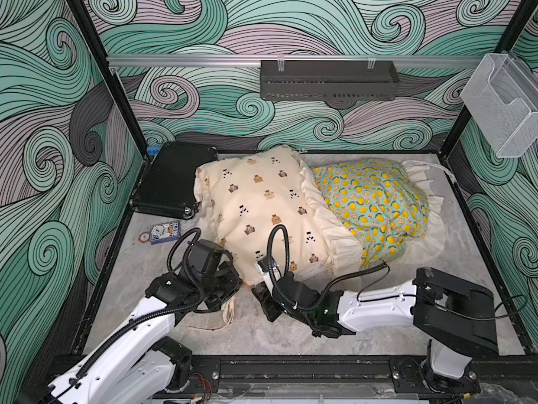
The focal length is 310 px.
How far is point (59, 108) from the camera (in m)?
0.80
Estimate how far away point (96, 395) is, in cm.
42.0
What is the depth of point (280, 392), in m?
0.73
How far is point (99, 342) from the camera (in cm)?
80.4
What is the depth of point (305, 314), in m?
0.63
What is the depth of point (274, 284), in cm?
60.4
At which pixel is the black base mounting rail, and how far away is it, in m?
(242, 375), 0.762 m
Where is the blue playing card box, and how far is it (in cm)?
(166, 231), 98.9 cm
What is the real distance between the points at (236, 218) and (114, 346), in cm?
48.5
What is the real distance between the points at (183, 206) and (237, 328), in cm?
39.8
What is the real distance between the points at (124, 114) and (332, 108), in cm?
73.9
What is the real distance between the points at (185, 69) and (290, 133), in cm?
43.3
